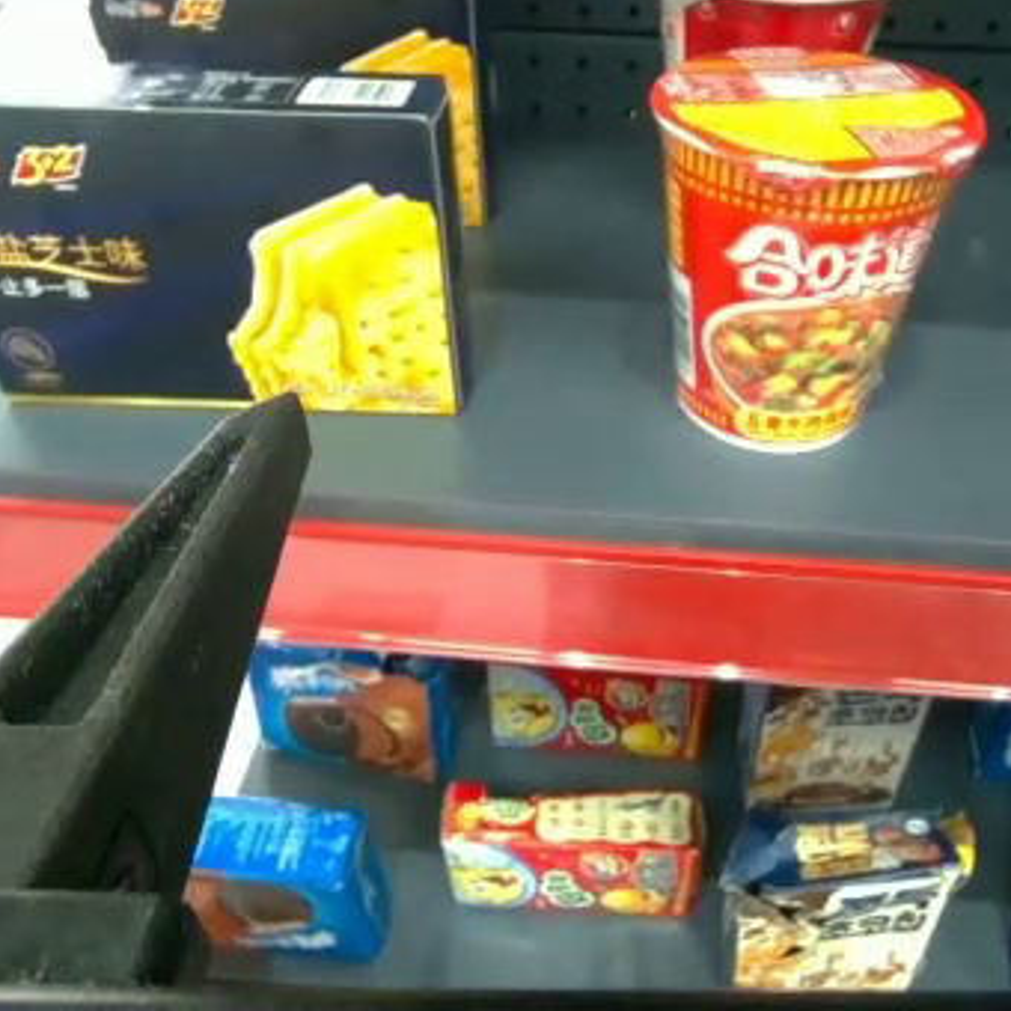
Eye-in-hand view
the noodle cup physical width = 7.3cm
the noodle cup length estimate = 11.2cm
